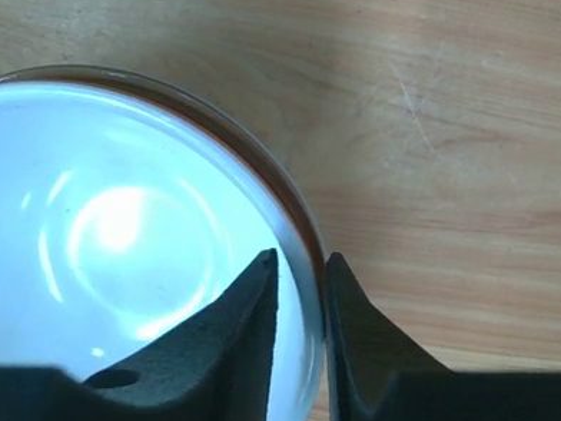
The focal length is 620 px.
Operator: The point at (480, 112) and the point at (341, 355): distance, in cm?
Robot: 13.8
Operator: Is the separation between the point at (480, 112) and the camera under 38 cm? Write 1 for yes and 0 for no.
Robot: 1
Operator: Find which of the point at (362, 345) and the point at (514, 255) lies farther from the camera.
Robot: point at (514, 255)
